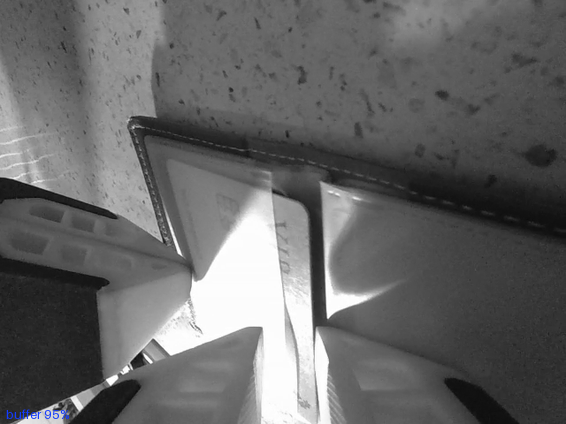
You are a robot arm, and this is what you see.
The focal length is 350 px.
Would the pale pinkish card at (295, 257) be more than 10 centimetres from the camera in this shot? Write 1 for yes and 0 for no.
0
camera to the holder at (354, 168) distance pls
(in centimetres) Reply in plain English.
Relative to the camera, the holder at (354, 168) sits at a depth of 7.1 centimetres.
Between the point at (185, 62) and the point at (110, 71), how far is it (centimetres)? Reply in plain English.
The point at (185, 62) lies at a distance from the point at (110, 71) of about 4.9 centimetres.
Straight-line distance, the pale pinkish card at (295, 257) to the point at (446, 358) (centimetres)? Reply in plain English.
Straight-line distance, the pale pinkish card at (295, 257) to the point at (446, 358): 3.9 centimetres.
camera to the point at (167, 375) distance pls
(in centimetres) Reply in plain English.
Measured from the camera, the point at (167, 375) is 6.6 centimetres away.
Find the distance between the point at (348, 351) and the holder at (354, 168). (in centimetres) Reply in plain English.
The real-world distance between the point at (348, 351) and the holder at (354, 168) is approximately 3.9 centimetres.
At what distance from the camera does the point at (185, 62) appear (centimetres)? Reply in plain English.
By my estimate, the point at (185, 62) is 9.8 centimetres from the camera.
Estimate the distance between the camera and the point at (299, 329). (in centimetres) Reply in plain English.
Looking through the camera, the point at (299, 329) is about 9.9 centimetres away.
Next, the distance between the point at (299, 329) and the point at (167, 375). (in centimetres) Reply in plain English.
Measured point to point, the point at (299, 329) and the point at (167, 375) are 4.3 centimetres apart.
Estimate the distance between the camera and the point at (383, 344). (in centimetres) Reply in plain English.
The point at (383, 344) appears at a camera distance of 7.8 centimetres.
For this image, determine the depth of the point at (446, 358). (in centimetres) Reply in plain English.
In camera coordinates, the point at (446, 358) has a depth of 7.1 centimetres.
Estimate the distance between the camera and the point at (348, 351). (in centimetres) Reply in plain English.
The distance between the camera and the point at (348, 351) comes out to 7.5 centimetres.
